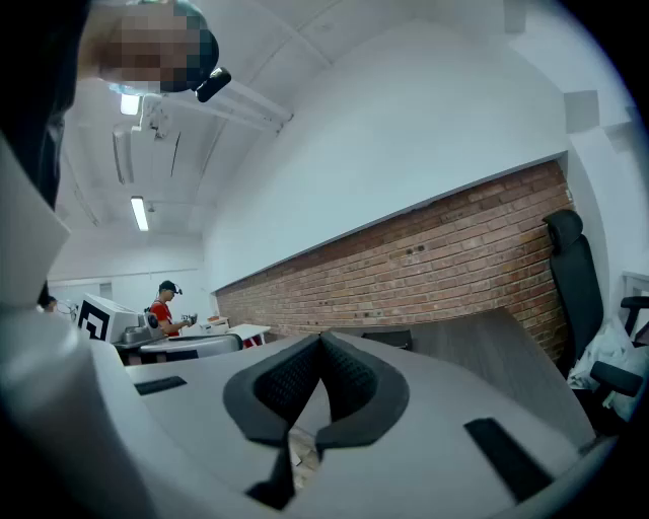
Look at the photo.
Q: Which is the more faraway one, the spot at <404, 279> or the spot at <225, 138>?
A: the spot at <225, 138>
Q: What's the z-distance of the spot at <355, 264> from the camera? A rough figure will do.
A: 1.1 metres
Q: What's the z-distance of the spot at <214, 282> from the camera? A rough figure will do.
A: 3.0 metres
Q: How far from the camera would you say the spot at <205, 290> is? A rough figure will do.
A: 3.4 metres
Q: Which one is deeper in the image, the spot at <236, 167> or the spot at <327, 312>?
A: the spot at <236, 167>
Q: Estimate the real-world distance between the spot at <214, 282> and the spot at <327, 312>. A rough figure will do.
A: 3.0 metres
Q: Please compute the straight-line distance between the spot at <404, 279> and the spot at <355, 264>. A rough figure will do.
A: 0.3 metres
